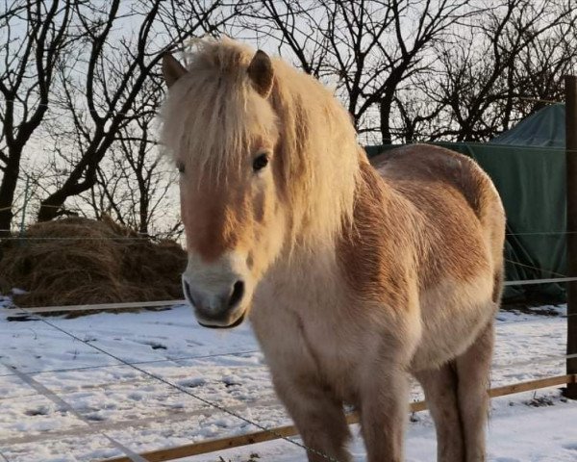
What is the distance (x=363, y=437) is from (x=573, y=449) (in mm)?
2091

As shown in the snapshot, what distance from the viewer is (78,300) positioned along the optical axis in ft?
22.5

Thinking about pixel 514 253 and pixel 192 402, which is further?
pixel 514 253

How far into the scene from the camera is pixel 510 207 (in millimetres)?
8531

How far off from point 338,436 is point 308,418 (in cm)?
13

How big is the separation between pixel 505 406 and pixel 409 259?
2.71m

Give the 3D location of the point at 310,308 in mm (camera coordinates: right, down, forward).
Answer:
(68, 242, 1852)

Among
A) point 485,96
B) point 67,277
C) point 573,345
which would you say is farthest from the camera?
point 485,96

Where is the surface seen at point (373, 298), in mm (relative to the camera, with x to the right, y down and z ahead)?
(267, 213, 1861)

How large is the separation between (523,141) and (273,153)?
27.6ft

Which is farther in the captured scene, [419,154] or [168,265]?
[168,265]

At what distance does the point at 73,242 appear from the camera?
773 centimetres

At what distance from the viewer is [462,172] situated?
3205 mm

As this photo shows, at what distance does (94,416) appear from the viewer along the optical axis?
361cm

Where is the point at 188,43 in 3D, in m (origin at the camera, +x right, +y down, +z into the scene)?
(-0.31, -0.58, 1.84)

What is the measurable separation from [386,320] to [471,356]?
1283 millimetres

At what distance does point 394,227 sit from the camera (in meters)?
2.10

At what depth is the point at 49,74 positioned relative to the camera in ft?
33.5

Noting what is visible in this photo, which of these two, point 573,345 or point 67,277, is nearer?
point 573,345

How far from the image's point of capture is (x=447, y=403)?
2.95 metres

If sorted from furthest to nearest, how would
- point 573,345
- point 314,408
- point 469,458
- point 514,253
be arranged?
point 514,253
point 573,345
point 469,458
point 314,408

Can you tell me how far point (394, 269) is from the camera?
1.97 meters

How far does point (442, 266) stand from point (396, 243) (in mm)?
371
